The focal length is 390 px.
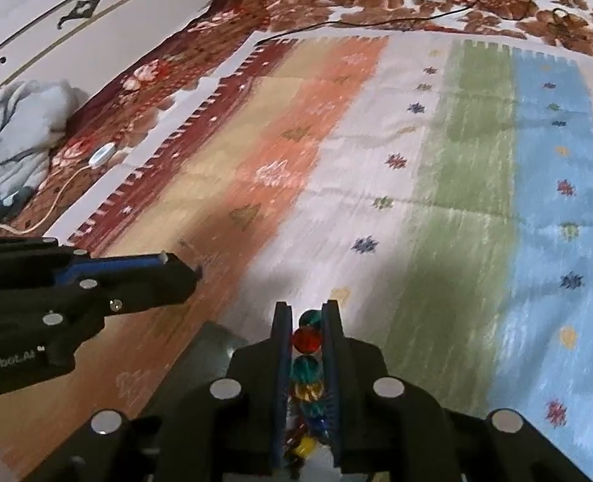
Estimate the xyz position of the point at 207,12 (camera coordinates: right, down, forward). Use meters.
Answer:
(-0.259, -0.641, 0.928)

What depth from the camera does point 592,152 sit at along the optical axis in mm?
344

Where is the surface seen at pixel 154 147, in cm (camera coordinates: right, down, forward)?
(-21.8, -14.1, 54.8)

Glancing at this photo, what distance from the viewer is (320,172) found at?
1.387 ft

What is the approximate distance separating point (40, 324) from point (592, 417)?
0.319m

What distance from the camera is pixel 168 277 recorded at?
0.153 m

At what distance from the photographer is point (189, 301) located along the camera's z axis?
1.111 feet

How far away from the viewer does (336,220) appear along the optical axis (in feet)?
1.227

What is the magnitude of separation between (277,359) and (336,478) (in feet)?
0.606

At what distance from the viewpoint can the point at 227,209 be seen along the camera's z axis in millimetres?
418

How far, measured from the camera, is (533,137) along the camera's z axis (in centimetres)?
38.2

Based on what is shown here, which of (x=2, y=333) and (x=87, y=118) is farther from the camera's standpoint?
(x=87, y=118)

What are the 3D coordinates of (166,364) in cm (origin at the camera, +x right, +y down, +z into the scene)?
(-11.0, 10.5, 30.2)

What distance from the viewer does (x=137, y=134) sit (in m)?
0.585

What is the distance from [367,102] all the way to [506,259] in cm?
29.7

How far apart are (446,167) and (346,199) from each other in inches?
4.58

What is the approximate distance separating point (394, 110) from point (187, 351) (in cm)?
39.2

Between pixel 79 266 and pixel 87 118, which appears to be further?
pixel 87 118

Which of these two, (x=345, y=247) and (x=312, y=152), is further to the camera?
(x=312, y=152)

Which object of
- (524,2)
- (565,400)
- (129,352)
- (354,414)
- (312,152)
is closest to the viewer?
(354,414)

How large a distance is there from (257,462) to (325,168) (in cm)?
38.0

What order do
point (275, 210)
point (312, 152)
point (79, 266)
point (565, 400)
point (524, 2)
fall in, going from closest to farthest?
1. point (79, 266)
2. point (565, 400)
3. point (275, 210)
4. point (312, 152)
5. point (524, 2)

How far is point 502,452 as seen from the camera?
5.8cm
